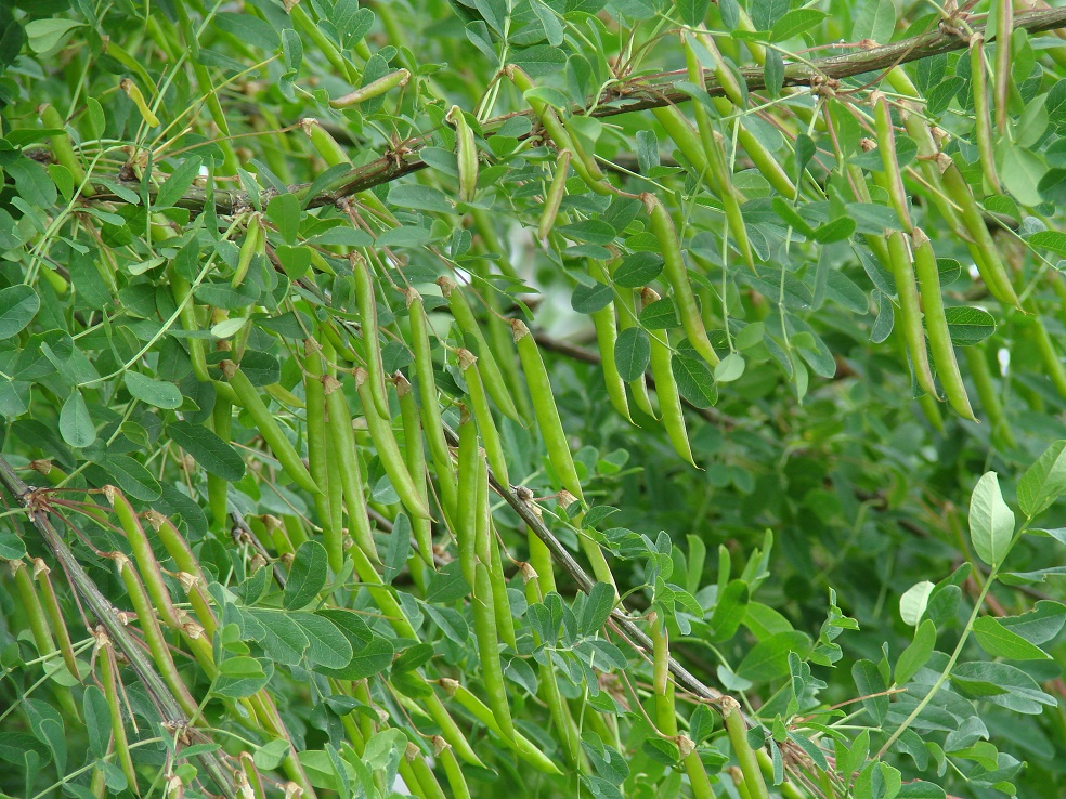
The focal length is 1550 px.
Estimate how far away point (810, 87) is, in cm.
28.3
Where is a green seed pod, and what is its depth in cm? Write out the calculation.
Location: (939, 325)
Edges: (915, 227), (963, 418)
Size in the image = √((963 − 915)² + (418 − 227)²) = 197 px
Actual size ≈ 3.6 cm
Depth = focal length × actual size / size in the image = 1550 × 3.6 / 197 = 28.3 cm
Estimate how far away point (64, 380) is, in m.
0.31
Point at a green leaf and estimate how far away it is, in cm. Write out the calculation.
Location: (990, 521)
Edges: (986, 472), (993, 565)
Size in the image = √((993 − 986)² + (565 − 472)²) = 93 px
Actual size ≈ 1.9 cm
Depth = focal length × actual size / size in the image = 1550 × 1.9 / 93 = 31.7 cm
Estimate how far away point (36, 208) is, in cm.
31.8
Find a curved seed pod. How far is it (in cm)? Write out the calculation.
Location: (321, 453)
Edges: (308, 340), (334, 572)
Size in the image = √((334 − 308)² + (572 − 340)²) = 233 px
Actual size ≈ 4.6 cm
Depth = focal length × actual size / size in the image = 1550 × 4.6 / 233 = 30.6 cm
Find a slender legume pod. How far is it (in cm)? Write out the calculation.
Location: (429, 400)
Edges: (410, 289), (449, 512)
Size in the image = √((449 − 410)² + (512 − 289)²) = 226 px
Actual size ≈ 4.4 cm
Depth = focal length × actual size / size in the image = 1550 × 4.4 / 226 = 30.2 cm
